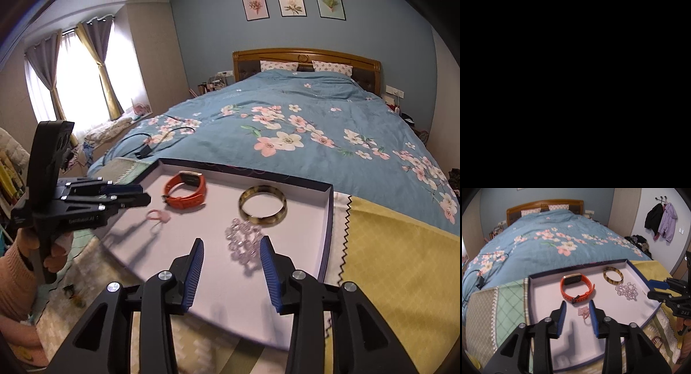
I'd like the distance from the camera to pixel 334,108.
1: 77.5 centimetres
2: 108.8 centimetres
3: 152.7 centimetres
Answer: 1
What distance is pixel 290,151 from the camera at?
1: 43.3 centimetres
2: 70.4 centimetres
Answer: 1
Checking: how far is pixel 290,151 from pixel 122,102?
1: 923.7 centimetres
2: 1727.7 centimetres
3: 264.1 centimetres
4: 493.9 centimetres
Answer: 3
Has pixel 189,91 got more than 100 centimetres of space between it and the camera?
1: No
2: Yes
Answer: 2
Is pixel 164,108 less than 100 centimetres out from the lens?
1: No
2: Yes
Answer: 1
